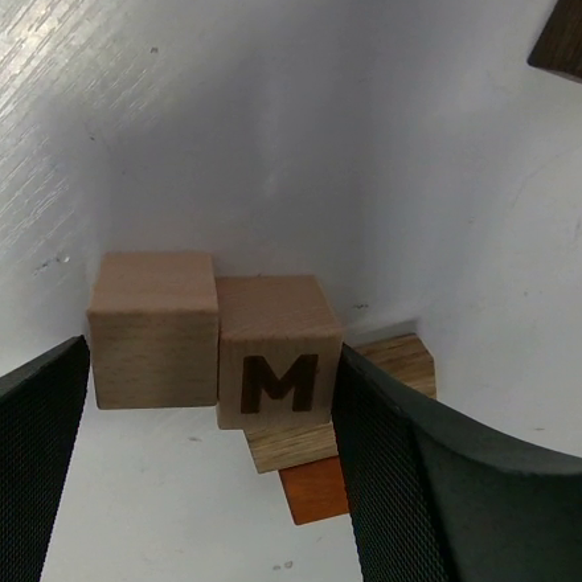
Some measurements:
which way does the pale tan board at 275,447 need to move to get to the light wood block at 152,314? left or right?
left
Does the light wood block at 152,314 measure under 12 millimetres across?
no
Moving the light wood block at 152,314 toward the pale tan board at 275,447: up or down, as seen in the picture?
down
